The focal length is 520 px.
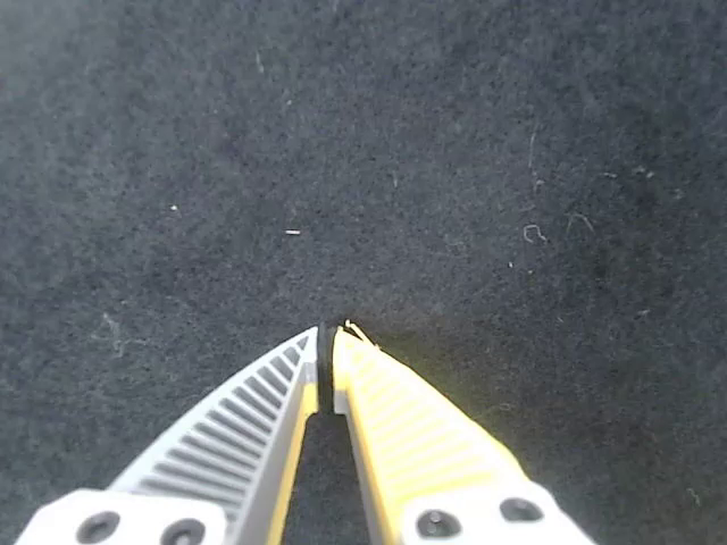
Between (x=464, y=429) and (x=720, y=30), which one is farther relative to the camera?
(x=720, y=30)

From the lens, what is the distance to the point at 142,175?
0.120 metres

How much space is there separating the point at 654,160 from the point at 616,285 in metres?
0.031

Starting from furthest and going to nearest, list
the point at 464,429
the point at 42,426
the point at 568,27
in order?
the point at 42,426
the point at 568,27
the point at 464,429

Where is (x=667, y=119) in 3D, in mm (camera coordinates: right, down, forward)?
(72, -33, 118)

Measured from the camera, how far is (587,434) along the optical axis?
0.137 meters

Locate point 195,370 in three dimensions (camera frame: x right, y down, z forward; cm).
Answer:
(-3.9, 2.6, 13.1)

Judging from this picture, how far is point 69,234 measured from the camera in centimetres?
12.3

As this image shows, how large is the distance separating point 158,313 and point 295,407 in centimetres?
4.6

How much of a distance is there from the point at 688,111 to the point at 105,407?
0.158m

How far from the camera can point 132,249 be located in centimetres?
12.4

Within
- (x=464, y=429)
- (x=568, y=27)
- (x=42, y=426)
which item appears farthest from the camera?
(x=42, y=426)

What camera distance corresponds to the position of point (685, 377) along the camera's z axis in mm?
134

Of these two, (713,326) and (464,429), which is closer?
(464,429)

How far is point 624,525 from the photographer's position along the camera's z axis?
0.144 meters

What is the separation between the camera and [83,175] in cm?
12.0

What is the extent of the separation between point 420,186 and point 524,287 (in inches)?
1.41

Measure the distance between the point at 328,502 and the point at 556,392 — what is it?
0.067 meters

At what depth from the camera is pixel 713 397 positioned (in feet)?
0.444

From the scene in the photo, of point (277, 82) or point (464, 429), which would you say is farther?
point (277, 82)

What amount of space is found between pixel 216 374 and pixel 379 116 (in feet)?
0.246

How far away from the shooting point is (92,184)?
0.120m

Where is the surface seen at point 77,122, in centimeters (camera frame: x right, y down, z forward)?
(-6.2, -3.3, 11.7)
